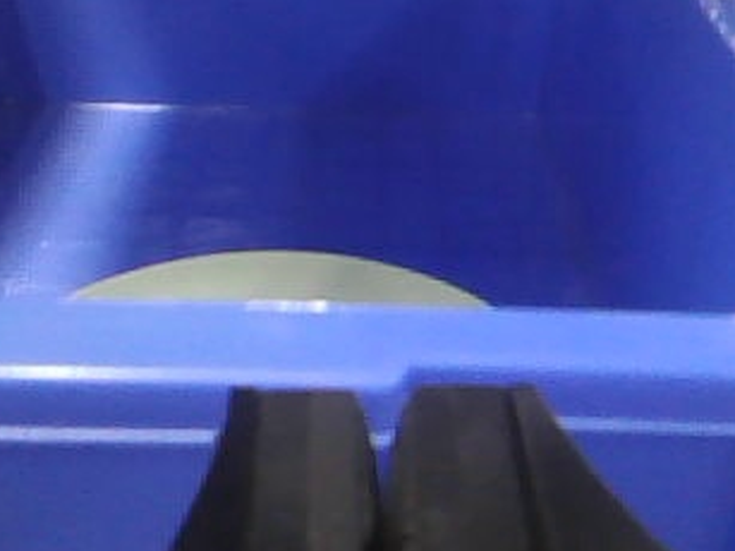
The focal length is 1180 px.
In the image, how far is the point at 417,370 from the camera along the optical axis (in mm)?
202

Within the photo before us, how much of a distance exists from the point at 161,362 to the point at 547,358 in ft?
0.214

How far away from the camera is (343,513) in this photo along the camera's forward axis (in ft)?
0.307

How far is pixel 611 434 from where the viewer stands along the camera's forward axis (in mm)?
213

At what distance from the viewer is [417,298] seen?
0.450 m

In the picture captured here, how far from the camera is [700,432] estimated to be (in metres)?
0.212

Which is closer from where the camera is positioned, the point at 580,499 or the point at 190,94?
the point at 580,499

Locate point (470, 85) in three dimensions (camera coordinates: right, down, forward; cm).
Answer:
(5.8, -10.7, 66.1)

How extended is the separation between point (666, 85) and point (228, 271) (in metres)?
0.181

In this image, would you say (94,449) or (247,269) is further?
(247,269)

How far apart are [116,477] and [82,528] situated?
1.6 centimetres

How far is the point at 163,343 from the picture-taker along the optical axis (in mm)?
205

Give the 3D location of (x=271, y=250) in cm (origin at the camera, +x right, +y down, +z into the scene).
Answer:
(-4.2, -1.1, 51.7)

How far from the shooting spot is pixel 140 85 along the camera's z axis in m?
0.666

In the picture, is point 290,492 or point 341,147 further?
point 341,147

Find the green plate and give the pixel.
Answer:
(276, 286)

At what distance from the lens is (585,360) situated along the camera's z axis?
20.6 centimetres
